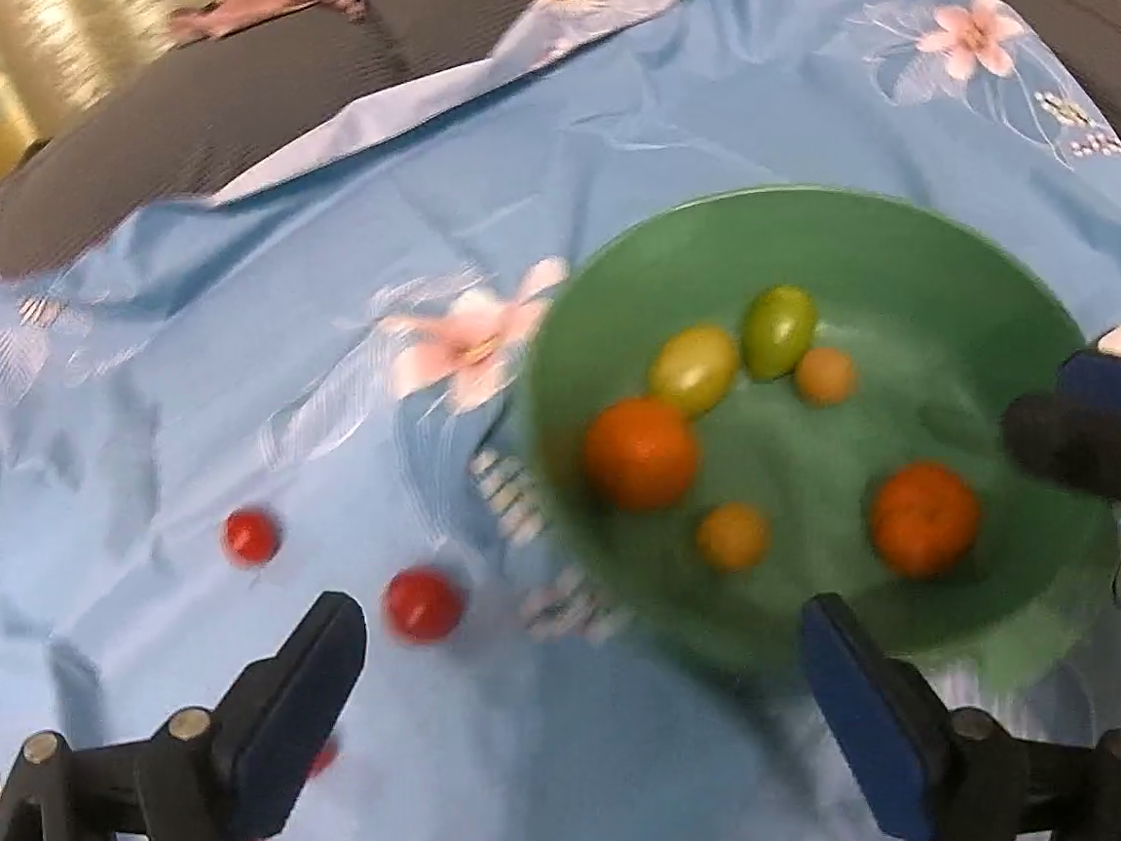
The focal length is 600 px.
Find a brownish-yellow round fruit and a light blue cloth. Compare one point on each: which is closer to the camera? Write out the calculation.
Brownish-yellow round fruit: at (734, 533), depth ≈ 21.0 cm
Light blue cloth: at (540, 832), depth ≈ 17.5 cm
Depths: 17.5 < 21.0
Answer: light blue cloth
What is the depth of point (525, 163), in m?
0.415
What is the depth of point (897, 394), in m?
0.245
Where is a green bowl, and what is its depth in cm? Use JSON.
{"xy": [946, 326], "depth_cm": 22.9}
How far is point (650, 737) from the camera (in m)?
0.172
